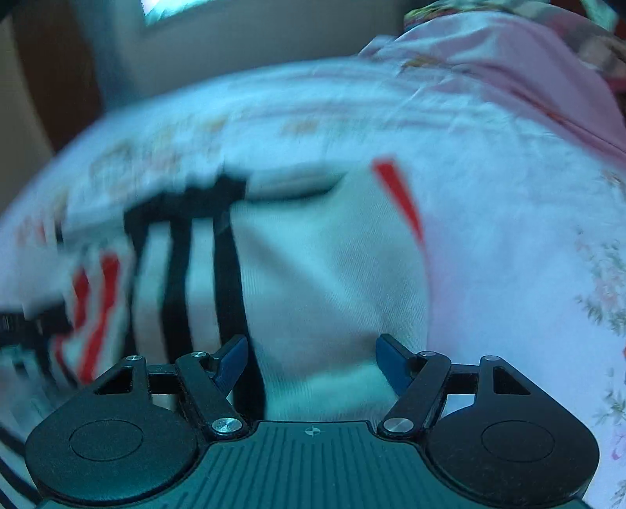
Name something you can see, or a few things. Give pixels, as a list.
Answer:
- window (171, 8)

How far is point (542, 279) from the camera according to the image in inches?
6.54

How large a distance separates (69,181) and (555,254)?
2.733 ft

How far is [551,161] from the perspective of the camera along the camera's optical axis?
265 millimetres

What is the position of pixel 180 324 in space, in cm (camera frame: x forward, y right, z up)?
(17.7, -8.6, -3.6)

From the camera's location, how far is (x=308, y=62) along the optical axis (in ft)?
2.526

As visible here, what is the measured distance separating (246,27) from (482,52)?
142.9cm

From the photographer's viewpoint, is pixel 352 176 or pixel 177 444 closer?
pixel 177 444

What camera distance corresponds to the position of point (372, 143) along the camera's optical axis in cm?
31.0

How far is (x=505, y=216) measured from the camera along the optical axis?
0.211 metres

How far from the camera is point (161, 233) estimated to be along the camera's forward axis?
0.805 feet

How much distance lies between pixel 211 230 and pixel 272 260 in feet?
0.242

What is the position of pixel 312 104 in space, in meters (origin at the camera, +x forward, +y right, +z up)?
(0.436, 0.000, 0.277)

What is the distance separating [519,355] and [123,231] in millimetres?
362

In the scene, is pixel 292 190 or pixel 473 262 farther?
pixel 292 190

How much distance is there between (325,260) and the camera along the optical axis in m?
0.185

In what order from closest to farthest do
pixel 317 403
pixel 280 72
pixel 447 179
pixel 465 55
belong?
pixel 317 403
pixel 447 179
pixel 465 55
pixel 280 72

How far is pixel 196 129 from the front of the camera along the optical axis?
17.91 inches
